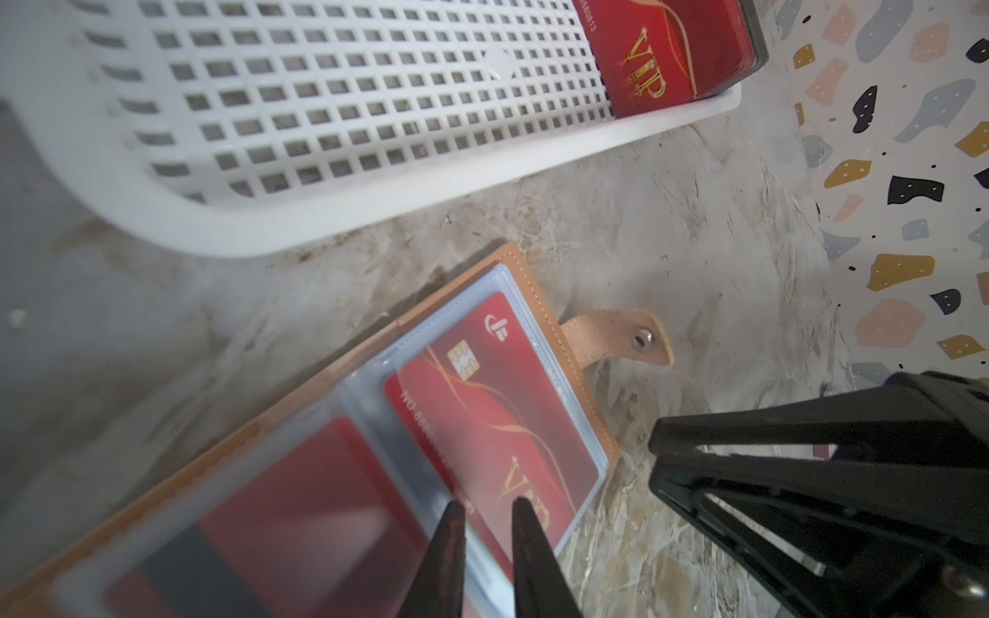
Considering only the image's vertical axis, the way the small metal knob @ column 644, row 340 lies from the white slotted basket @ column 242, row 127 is down.
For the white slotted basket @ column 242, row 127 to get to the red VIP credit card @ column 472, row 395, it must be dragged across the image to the right.
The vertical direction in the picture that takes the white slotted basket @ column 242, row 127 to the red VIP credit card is down.
